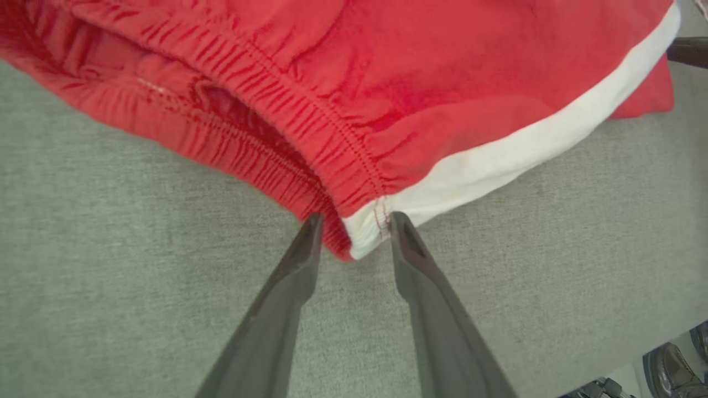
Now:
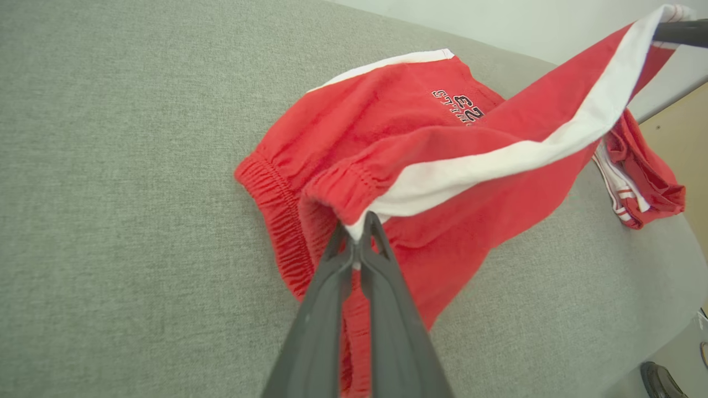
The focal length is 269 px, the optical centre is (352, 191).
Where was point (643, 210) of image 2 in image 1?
out of view
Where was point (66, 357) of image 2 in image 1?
[59, 268]
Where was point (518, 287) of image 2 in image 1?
[619, 215]
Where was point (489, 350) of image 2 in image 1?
[574, 287]
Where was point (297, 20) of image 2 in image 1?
out of view
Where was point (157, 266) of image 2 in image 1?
[156, 161]
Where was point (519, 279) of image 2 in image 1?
[623, 205]
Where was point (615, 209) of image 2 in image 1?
out of view
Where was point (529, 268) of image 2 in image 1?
[636, 192]
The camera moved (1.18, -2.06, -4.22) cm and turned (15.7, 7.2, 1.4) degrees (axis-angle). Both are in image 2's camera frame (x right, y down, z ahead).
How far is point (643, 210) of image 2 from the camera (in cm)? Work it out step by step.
In image 1: out of view, so can't triangulate
Estimated depth ≈ 30.7 cm
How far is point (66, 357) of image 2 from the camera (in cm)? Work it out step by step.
In image 1: (59, 268)
Lens distortion: too large to triangulate
Estimated depth ≈ 10.5 cm
